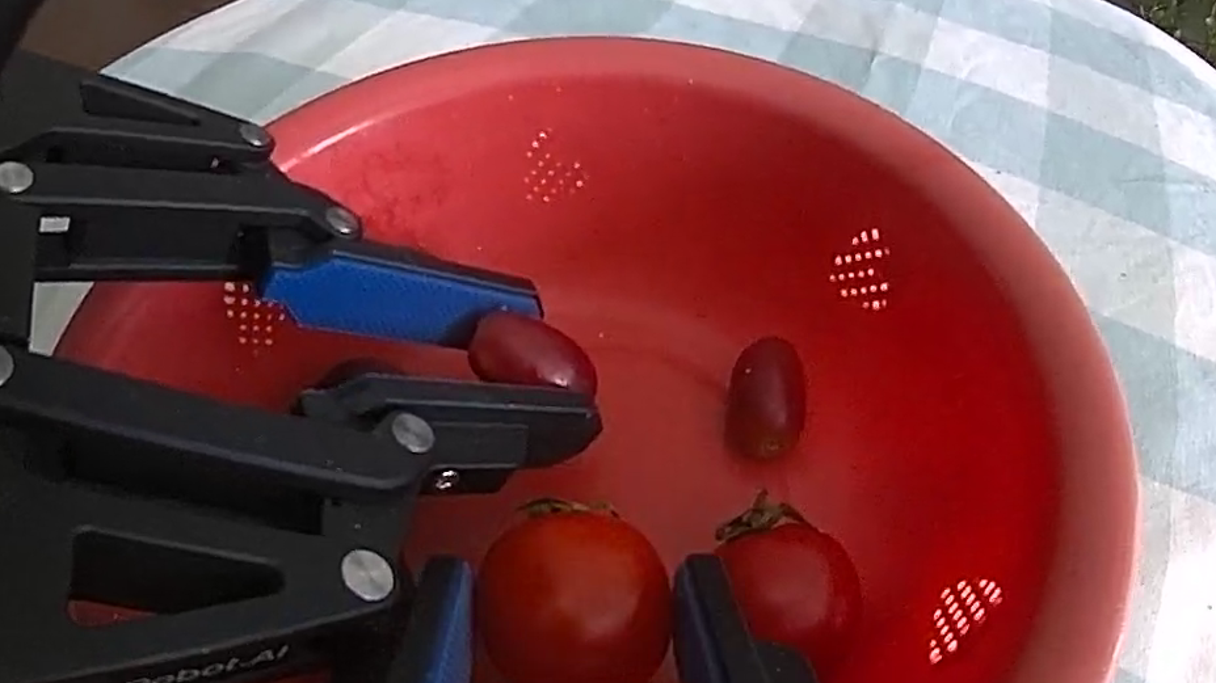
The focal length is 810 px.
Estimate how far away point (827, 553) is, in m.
0.14
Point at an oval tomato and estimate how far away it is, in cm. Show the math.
Position in the image: (761, 396)
Edge pixels: (766, 337), (766, 463)
Apparent size = 463 - 337 = 126 px
Actual size ≈ 2.8 cm
Depth = focal length · actual size / apparent size = 810 · 2.8 / 126 = 18.0 cm
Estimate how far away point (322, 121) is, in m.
0.17
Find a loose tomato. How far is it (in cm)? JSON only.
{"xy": [795, 577], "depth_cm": 13.4}
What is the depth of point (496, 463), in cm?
13.7
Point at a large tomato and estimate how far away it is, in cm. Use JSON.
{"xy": [575, 606], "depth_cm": 11.6}
